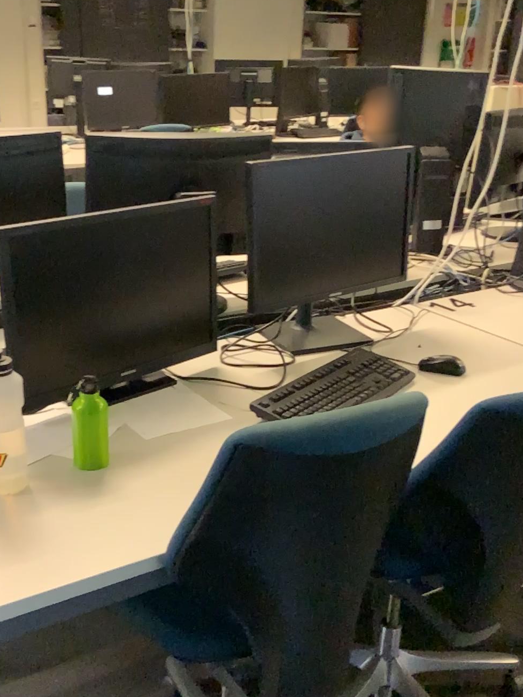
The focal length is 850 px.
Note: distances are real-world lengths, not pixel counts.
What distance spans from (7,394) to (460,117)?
2037 mm

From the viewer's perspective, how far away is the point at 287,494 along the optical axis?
1192 mm

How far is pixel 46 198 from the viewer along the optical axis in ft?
7.56

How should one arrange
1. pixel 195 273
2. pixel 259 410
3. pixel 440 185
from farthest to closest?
pixel 440 185 → pixel 195 273 → pixel 259 410

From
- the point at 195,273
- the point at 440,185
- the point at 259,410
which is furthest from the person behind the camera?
the point at 440,185

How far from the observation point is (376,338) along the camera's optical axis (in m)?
2.29

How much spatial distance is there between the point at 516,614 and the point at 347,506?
1334 mm

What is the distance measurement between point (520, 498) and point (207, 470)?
0.66m

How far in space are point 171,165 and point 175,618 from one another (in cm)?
132

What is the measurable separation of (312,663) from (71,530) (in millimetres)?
442

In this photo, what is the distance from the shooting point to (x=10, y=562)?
1.26 metres

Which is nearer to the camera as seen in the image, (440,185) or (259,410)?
(259,410)

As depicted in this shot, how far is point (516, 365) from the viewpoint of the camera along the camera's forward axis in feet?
6.91

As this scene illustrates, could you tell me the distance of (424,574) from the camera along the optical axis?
1.72 metres

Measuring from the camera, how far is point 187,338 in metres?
2.02

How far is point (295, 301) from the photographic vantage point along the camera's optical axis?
7.11ft

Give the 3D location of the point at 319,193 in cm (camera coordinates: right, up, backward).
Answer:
(14, 38, -213)

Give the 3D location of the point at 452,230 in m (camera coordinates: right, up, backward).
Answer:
(0.56, 0.35, -2.54)

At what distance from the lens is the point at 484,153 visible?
2461mm

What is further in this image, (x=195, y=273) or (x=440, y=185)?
(x=440, y=185)

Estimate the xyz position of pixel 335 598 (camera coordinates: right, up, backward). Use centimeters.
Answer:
(12, -41, -139)

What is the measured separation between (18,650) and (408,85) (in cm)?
227

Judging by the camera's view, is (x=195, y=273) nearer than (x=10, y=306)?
No
